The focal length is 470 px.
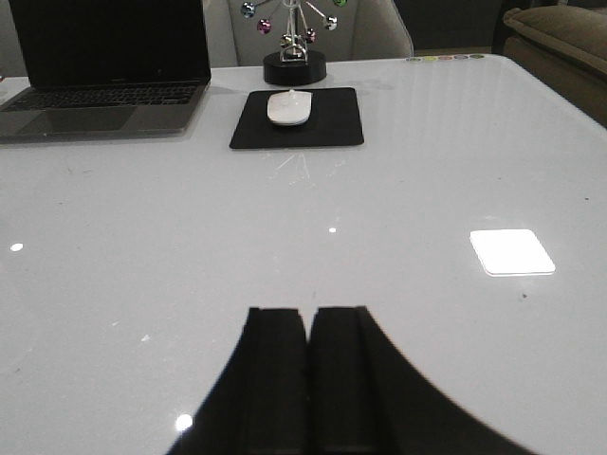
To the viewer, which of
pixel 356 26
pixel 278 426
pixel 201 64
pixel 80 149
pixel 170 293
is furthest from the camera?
pixel 356 26

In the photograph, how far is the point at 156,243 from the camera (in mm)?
411

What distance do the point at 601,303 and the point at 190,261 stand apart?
30.7 centimetres

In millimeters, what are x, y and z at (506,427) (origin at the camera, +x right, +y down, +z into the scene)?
(111, 114, 254)

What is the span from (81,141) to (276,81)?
31.4 cm

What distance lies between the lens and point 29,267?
1.283 feet

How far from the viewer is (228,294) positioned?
0.352 m

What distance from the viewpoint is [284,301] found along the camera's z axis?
34.2 cm

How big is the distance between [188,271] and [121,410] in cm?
12.4

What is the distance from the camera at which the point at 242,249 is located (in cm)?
39.7

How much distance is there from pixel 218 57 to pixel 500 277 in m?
0.775

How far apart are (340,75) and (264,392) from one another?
762mm

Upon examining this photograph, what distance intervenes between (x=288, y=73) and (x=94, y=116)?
297 mm

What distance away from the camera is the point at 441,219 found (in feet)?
1.380

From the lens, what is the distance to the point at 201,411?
7.8 centimetres

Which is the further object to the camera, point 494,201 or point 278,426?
point 494,201

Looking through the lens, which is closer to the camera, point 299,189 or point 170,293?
point 170,293

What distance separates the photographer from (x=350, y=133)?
0.586m

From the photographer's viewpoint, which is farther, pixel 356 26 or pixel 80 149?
pixel 356 26

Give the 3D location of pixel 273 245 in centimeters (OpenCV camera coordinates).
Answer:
(-2.3, 2.5, 39.9)

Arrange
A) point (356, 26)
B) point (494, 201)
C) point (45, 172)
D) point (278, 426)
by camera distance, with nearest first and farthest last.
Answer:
point (278, 426), point (494, 201), point (45, 172), point (356, 26)

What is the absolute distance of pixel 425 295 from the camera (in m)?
0.340

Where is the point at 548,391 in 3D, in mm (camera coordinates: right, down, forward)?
(143, 100, 271)
